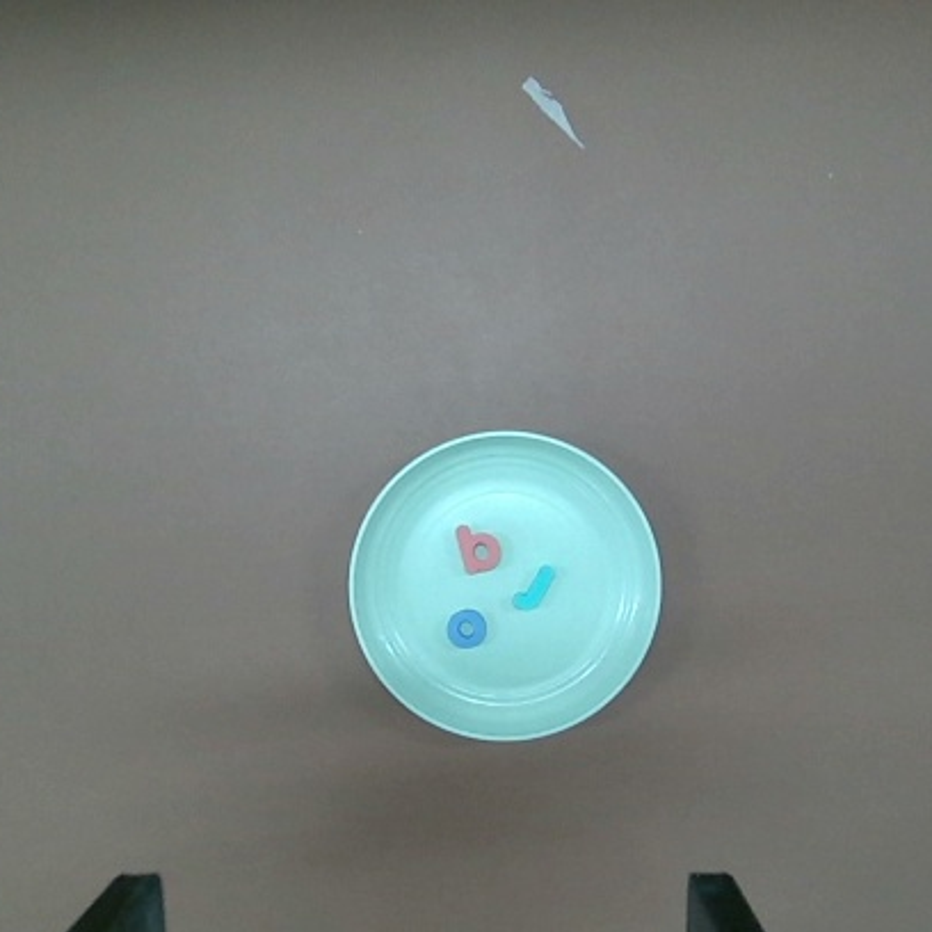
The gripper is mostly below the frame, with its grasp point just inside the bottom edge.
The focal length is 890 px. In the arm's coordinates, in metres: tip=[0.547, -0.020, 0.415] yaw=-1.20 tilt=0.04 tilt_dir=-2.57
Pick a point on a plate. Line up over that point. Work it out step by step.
Plate: pixel (505, 560)
Spot straight below the gripper: (463, 570)
Error right in the image ≈ 0.028 m
Error up in the image ≈ 0.005 m
Image right, in the arm's axes = (cos(yaw), sin(yaw)) = (cos(-1.20), sin(-1.20)) = (0.362, -0.932)
Image up, in the arm's axes = (-sin(yaw), cos(yaw)) = (0.932, 0.362)
Move = error right * image right + error up * image up = 0.028 * (0.362, -0.932) + 0.005 * (0.932, 0.362) = (0.015, -0.024) m
New position = tip + move = (0.547, -0.020) + (0.015, -0.024) = (0.562, -0.044) m
Distance to move = sqrt(0.015^2 + (-0.024)^2) = 0.028 m
Lined up before the move (within 0.02 m)? 0.028 >= 0.02, so no
